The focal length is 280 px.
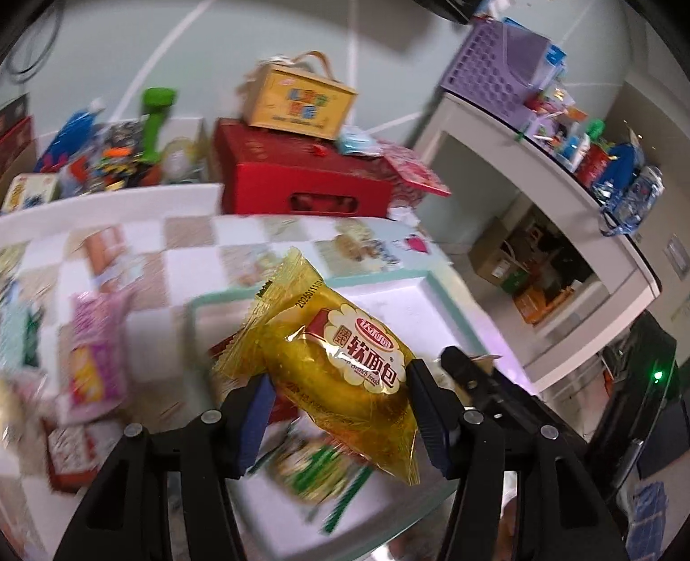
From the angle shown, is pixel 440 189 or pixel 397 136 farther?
pixel 397 136

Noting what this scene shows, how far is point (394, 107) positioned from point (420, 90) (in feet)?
0.340

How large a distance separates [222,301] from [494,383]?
212 mm

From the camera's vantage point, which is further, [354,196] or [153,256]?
[354,196]

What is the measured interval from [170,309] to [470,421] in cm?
24.0

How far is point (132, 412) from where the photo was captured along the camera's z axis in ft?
0.458

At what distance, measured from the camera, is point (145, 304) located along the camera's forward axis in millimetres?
199

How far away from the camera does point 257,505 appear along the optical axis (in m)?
0.135

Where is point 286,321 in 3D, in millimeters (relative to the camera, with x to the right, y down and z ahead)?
(-22, 15, 100)

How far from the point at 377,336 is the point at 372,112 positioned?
0.721 m

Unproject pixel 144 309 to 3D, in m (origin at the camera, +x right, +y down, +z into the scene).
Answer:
(-0.177, 0.023, 0.196)

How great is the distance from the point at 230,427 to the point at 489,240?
177.1 cm

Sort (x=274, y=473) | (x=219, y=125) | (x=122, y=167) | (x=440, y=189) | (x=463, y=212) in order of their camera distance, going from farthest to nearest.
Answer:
(x=463, y=212)
(x=440, y=189)
(x=219, y=125)
(x=122, y=167)
(x=274, y=473)

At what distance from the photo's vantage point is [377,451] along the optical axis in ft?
0.329

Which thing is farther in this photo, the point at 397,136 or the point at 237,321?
the point at 397,136

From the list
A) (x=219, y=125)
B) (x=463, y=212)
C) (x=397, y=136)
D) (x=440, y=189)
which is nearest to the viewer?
(x=219, y=125)

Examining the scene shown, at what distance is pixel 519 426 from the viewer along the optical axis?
0.305 ft

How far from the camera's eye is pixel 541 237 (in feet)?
5.402

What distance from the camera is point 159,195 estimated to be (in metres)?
0.257

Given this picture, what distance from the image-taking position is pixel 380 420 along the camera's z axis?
0.320 ft

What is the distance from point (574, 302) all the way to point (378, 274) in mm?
1603

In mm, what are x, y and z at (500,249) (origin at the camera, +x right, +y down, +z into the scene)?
(937, -195, 1462)

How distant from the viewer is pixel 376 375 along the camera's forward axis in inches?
3.92
